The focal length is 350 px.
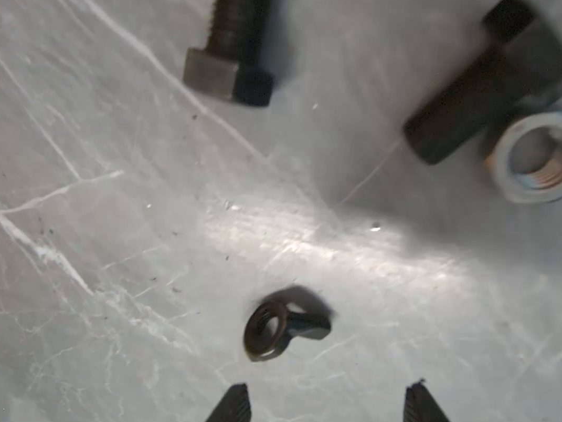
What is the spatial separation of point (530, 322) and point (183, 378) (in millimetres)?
152

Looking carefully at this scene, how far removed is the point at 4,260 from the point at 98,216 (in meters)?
0.063

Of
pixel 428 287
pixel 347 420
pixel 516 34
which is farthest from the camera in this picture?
pixel 347 420

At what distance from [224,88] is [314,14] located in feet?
0.115

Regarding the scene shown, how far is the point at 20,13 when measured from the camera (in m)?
0.133

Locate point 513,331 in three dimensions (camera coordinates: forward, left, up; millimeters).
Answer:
(117, -84, -40)

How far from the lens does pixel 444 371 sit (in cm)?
13.2

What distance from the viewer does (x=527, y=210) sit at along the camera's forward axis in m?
0.102

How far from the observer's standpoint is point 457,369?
13.0 centimetres

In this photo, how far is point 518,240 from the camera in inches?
4.17

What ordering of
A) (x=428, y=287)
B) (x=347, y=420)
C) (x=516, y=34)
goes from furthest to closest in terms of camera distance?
(x=347, y=420), (x=428, y=287), (x=516, y=34)

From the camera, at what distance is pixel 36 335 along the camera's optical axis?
7.81 inches

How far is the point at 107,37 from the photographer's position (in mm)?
126

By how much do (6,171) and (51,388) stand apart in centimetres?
11.7

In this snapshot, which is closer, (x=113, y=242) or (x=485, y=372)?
(x=485, y=372)

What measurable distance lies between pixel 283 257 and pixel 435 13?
9.0cm

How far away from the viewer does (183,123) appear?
0.129m

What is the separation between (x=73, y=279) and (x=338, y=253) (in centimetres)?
12.3

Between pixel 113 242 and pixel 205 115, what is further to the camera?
pixel 113 242

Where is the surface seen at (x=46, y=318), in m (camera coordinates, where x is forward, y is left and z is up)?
(0.191, 0.112, -0.049)

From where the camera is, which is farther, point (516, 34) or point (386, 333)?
point (386, 333)

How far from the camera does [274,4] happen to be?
104 millimetres

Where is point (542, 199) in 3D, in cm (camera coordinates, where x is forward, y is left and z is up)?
(8.8, -7.2, 0.3)
